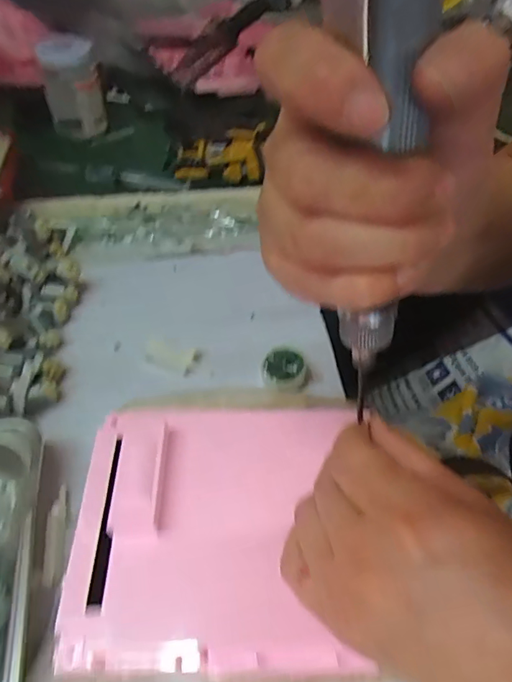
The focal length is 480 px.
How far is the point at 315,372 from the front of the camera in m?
0.36

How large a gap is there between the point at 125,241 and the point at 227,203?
0.349 ft

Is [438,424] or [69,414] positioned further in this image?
[438,424]

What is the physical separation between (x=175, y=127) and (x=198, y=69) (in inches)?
3.64

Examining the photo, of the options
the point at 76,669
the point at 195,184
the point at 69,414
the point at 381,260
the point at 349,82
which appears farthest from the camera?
the point at 195,184

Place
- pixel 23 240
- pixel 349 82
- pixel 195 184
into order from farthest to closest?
pixel 195 184 > pixel 23 240 > pixel 349 82

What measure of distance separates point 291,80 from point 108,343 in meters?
0.29

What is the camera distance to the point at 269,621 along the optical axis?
21.5 cm

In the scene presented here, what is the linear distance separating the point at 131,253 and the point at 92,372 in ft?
0.46

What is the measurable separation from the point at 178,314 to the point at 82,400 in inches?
4.07

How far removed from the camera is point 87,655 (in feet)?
0.69

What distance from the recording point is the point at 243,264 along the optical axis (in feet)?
1.45

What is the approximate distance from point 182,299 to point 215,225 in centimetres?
8.8

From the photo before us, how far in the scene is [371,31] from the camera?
0.13 m

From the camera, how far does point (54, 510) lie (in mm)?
271

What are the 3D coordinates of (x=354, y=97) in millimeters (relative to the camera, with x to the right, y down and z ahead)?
(26, -64, 125)

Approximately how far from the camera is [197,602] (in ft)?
0.72

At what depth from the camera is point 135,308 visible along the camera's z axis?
1.305 feet

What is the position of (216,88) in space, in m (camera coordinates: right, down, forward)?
(-0.053, -0.338, 0.638)

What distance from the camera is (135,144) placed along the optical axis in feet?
1.98

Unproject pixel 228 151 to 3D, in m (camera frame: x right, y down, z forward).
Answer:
(-0.030, -0.207, 0.520)

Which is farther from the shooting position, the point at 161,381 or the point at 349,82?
the point at 161,381

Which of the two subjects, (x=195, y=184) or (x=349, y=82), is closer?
(x=349, y=82)
